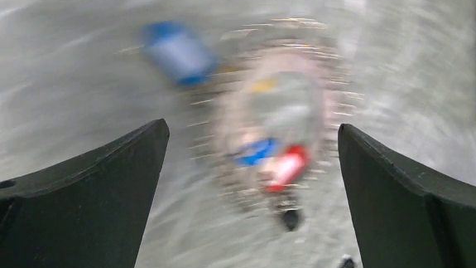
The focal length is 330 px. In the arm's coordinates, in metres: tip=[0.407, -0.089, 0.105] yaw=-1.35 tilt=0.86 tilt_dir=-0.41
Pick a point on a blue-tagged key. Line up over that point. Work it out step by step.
Blue-tagged key: at (171, 46)
Spot straight below the gripper: (179, 89)
Error right in the picture ≈ -0.003 m
Error up in the picture ≈ 0.030 m
Picture right, in the arm's axes = (cos(yaw), sin(yaw)) = (cos(-1.35), sin(-1.35)) = (0.219, -0.976)
Picture up, in the arm's axes = (-sin(yaw), cos(yaw)) = (0.976, 0.219)
Move = error right × picture right + error up × picture up = -0.003 × (0.219, -0.976) + 0.030 × (0.976, 0.219) = (0.029, 0.009) m
New position = tip + move = (0.407, -0.089) + (0.029, 0.009) = (0.436, -0.080) m
Distance to move = √(0.029² + 0.009²) = 0.030 m
Lined up before the move (within 0.02 m)? 0.030 ≥ 0.02, so no
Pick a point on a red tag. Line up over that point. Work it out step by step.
Red tag: at (293, 161)
Spot straight below the gripper: (179, 89)
Error right in the picture ≈ 0.106 m
Error up in the picture ≈ -0.081 m
Picture right, in the arm's axes = (cos(yaw), sin(yaw)) = (cos(-1.35), sin(-1.35)) = (0.219, -0.976)
Picture up, in the arm's axes = (-sin(yaw), cos(yaw)) = (0.976, 0.219)
Move = error right × picture right + error up × picture up = 0.106 × (0.219, -0.976) + (-0.081) × (0.976, 0.219) = (-0.056, -0.121) m
New position = tip + move = (0.407, -0.089) + (-0.056, -0.121) = (0.351, -0.210) m
Distance to move = √((-0.056)² + (-0.121)²) = 0.133 m
Lined up before the move (within 0.02 m)? 0.133 ≥ 0.02, so no
